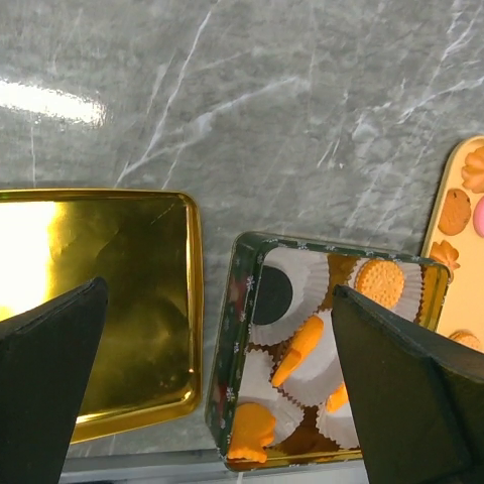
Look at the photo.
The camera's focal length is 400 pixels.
If the gripper sweeps from the far right of the camera view to the far left, does it pass the orange cookie at (298, 348) after or before passing its current position? Format: JSON
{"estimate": "before"}
When the gripper slides sideways to push the orange cookie at (298, 348), which side of the gripper trails, right or left, from the camera's view? Format: JSON
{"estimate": "left"}
